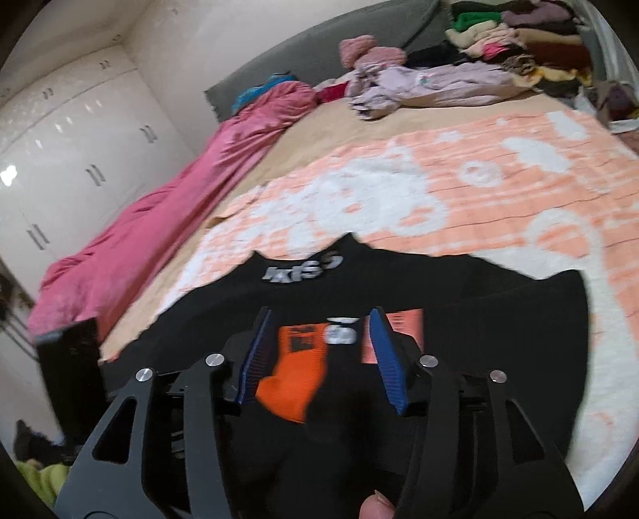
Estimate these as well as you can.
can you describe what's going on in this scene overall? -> a black gripper with blue pads is held over a bed in a bedroom, with a dark top laid out in front of it. there's a pile of clothes near the headboard, a bright pink cover along one side, and white cupboards against the wall.
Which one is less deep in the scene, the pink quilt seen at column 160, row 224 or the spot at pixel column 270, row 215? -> spot at pixel column 270, row 215
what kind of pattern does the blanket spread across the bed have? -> it has white floral-looking shapes on a peach-orange background.
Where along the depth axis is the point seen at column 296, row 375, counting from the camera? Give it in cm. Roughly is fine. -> 18
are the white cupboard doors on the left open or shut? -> they're shut
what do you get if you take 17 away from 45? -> 28
